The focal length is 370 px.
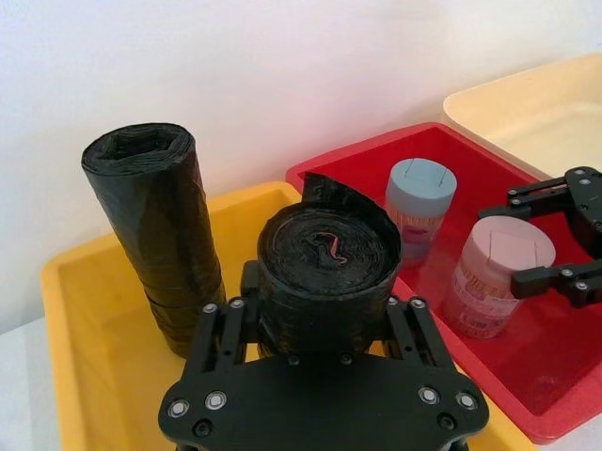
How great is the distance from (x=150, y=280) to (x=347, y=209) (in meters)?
0.12

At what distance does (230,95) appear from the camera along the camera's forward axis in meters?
0.27

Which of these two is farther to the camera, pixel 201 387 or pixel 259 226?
pixel 259 226

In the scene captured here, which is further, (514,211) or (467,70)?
(467,70)

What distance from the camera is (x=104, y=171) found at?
0.495 ft

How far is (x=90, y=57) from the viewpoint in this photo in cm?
20.5

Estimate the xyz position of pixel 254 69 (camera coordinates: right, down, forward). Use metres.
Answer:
(-0.034, -0.116, 0.271)

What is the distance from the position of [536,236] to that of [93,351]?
0.29 meters

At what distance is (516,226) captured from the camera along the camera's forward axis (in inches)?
9.38

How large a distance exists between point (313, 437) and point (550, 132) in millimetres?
554

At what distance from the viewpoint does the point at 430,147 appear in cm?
37.5

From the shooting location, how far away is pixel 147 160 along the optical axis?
0.16m

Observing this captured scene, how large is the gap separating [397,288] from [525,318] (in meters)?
0.14

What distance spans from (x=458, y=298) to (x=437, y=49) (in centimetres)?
26.7

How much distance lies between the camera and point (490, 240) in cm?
23.2

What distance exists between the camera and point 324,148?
0.36 m

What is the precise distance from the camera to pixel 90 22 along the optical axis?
196 millimetres

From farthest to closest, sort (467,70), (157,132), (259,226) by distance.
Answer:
(467,70), (259,226), (157,132)

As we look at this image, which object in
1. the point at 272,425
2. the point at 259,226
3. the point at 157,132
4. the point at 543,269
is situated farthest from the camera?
the point at 259,226

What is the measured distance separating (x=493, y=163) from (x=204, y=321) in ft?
0.96

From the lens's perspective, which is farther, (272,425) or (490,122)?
(490,122)

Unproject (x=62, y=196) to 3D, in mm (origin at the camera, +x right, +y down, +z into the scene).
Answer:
(-154, -19, 237)

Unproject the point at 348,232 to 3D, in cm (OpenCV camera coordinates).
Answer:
(1.7, 0.2, 12.8)
